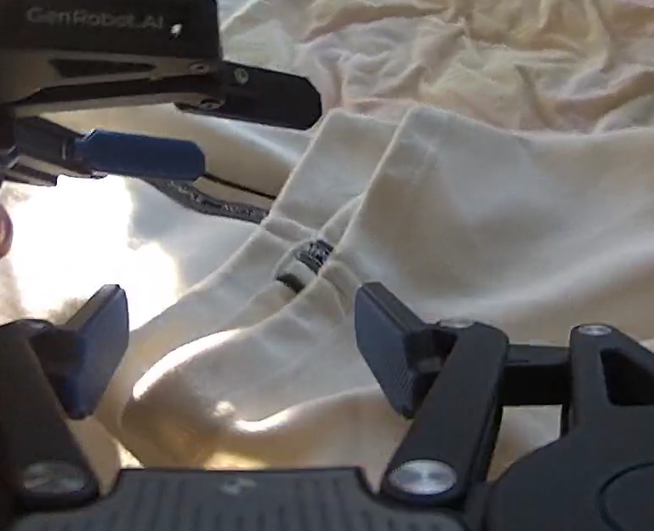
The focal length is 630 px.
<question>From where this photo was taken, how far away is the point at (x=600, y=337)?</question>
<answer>0.092 m</answer>
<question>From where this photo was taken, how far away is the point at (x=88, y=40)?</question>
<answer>0.145 m</answer>
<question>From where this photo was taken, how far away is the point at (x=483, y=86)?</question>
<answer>0.427 m</answer>
